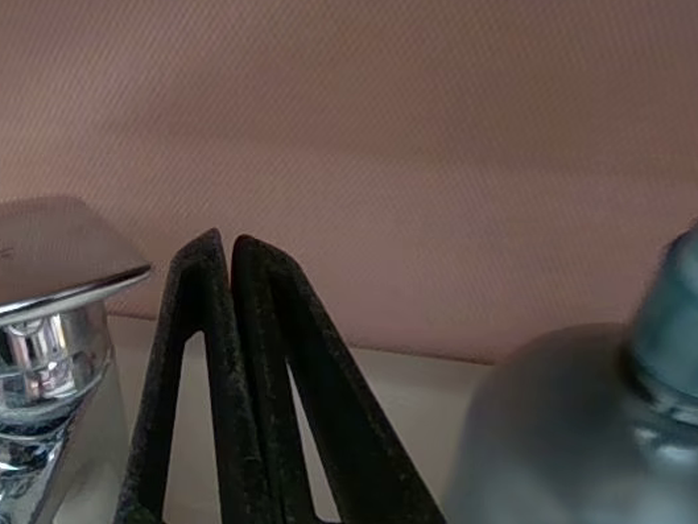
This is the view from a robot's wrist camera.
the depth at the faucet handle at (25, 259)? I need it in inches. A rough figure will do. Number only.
7
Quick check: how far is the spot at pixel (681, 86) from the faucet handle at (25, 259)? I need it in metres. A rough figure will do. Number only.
0.15
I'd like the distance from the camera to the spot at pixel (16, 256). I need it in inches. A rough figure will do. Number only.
7
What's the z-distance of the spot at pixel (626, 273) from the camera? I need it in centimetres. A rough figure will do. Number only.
25
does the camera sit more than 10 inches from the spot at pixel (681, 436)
No.
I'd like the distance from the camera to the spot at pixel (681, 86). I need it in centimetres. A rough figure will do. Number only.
21
